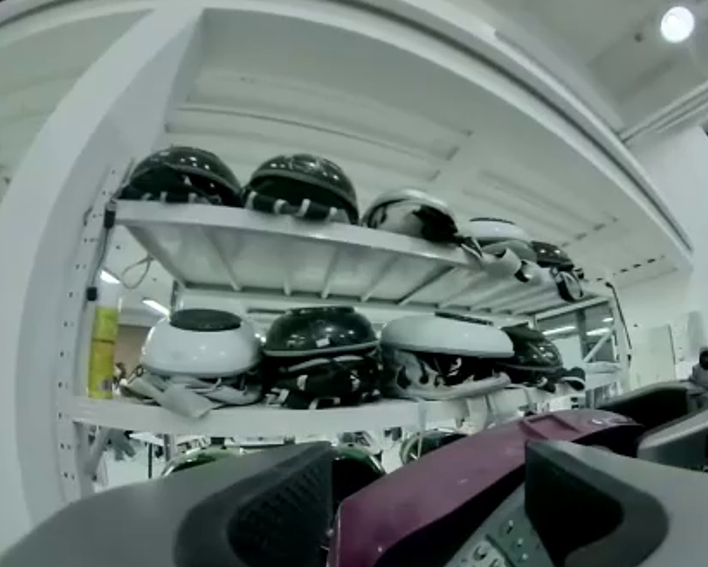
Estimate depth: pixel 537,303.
Around 1.21 m
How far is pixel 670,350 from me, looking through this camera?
Around 1.74 m
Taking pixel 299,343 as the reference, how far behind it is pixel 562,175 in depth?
Around 0.67 m
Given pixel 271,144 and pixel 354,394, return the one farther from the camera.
Pixel 271,144
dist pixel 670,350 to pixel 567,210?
Around 2.63 m
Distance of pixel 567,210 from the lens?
Around 1.87 m
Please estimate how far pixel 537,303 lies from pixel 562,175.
Around 0.84 m
